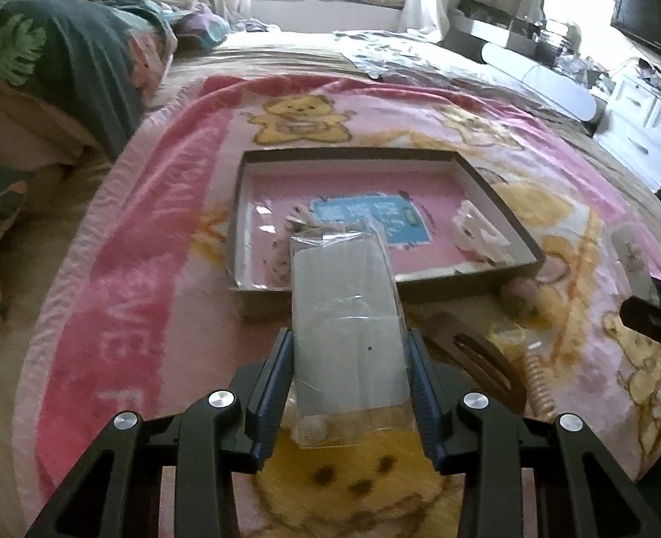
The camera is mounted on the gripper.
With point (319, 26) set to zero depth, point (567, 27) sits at -34.3 inches.
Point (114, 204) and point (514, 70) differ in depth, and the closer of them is point (114, 204).
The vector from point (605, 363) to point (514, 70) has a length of 87.8 inches.
